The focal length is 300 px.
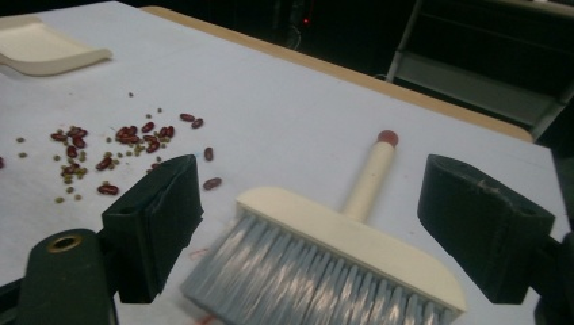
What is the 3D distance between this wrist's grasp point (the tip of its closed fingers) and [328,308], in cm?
9.6

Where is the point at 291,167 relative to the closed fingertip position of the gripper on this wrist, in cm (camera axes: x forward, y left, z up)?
(17.4, 0.4, 0.2)

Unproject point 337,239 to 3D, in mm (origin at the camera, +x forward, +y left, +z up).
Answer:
(196, -34, -51)

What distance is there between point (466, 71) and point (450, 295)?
161.9 cm

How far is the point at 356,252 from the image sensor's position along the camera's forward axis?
0.622 ft

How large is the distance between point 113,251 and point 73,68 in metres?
0.409

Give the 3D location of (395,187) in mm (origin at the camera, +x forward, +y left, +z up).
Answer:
(283, -106, -24)

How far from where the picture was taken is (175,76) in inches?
15.56

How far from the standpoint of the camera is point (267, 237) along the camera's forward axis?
19.7 centimetres

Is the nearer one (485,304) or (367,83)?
(485,304)

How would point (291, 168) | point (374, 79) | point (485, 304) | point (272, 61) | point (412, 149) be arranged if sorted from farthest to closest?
point (374, 79) > point (272, 61) > point (412, 149) > point (291, 168) > point (485, 304)

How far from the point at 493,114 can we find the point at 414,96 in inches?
53.47

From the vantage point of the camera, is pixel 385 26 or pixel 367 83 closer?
pixel 367 83

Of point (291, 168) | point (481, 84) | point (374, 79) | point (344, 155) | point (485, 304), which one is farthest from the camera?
point (481, 84)

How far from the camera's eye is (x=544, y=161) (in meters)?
0.352

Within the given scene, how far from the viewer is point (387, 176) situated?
0.961 feet

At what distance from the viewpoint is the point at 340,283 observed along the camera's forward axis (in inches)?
7.02

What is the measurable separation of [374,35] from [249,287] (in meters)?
1.753

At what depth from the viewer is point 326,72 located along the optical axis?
51.1 cm

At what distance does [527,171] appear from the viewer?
1.094 ft

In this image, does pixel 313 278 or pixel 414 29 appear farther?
pixel 414 29

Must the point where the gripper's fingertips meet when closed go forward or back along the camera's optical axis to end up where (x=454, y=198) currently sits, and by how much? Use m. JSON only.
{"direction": "back", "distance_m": 0.032}

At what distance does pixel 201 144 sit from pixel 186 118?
0.046m

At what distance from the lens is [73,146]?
0.264 m

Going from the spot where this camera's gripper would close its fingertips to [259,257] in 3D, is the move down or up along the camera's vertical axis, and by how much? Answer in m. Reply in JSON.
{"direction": "down", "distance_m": 0.054}

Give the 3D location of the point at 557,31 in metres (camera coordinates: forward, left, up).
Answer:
(1.229, -1.134, 0.547)

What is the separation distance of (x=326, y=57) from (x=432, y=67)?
65.9cm
